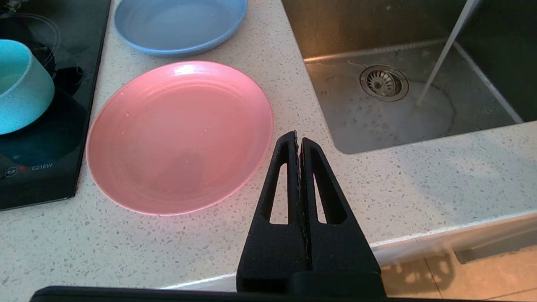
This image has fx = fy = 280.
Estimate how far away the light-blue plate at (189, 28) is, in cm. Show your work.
Real size ≈ 17.2 cm
Opposite edges: (116, 28), (238, 28)
Apparent size = 238 - 116 = 122 px
Distance from the camera = focal length × real size / apparent size = 280 × 17.2 / 122 = 39.5 cm
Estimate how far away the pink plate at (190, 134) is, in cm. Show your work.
Real size ≈ 19.7 cm
Opposite edges: (89, 168), (270, 108)
Apparent size = √((270 - 89)² + (168 - 108)²) = 191 px
Distance from the camera = focal length × real size / apparent size = 280 × 19.7 / 191 = 28.9 cm
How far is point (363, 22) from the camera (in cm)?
65.0
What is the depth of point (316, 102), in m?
0.348
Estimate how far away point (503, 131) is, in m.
0.329
